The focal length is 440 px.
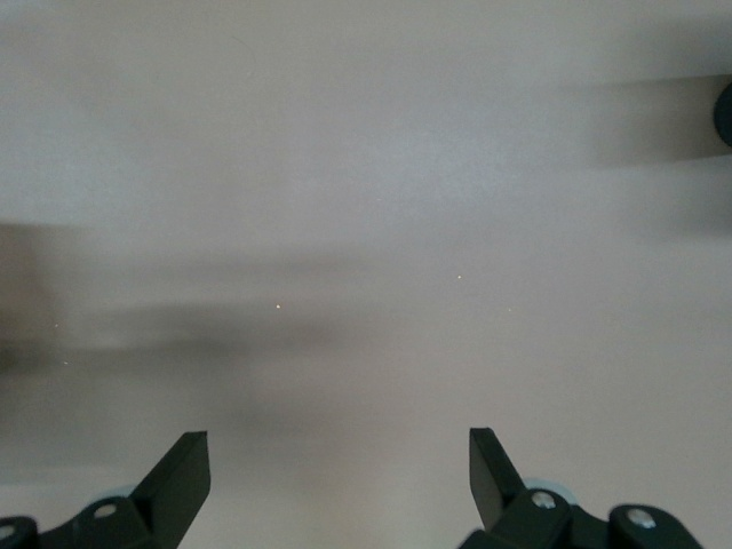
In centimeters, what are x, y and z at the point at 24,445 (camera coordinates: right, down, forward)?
(-50.1, 24.6, 63.8)

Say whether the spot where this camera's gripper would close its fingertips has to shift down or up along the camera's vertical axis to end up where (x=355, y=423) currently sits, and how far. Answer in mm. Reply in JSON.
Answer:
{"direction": "down", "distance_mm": 149}

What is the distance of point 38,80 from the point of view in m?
0.557

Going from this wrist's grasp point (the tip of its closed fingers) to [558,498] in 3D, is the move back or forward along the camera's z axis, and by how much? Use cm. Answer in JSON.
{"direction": "back", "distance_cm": 5.8}

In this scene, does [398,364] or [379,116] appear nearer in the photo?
[379,116]

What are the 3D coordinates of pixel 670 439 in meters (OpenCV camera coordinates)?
(0.427, 0.231, 0.620)

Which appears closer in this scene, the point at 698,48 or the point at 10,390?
the point at 698,48

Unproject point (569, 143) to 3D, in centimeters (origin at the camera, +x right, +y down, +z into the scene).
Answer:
(25.4, -16.9, 55.9)

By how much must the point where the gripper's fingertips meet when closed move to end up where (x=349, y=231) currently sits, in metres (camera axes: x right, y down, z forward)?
(-0.015, -0.118, 0.418)

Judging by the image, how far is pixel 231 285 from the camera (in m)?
0.596

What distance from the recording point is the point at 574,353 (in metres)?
0.602

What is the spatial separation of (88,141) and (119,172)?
54 millimetres

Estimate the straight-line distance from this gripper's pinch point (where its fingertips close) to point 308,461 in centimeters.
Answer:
52.0

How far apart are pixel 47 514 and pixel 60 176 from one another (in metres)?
0.498

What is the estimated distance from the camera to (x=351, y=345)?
1.989 feet

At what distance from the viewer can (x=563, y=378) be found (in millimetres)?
608

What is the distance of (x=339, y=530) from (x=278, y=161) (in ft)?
1.757

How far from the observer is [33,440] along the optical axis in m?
0.637

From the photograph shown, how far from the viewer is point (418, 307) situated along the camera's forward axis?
59.6 cm

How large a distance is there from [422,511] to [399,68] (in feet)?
2.014

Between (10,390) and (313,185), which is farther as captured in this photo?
(10,390)

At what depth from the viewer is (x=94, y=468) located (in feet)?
2.109

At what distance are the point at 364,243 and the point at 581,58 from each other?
0.354 meters

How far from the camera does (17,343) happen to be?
2.013 ft

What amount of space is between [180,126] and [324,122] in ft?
0.608
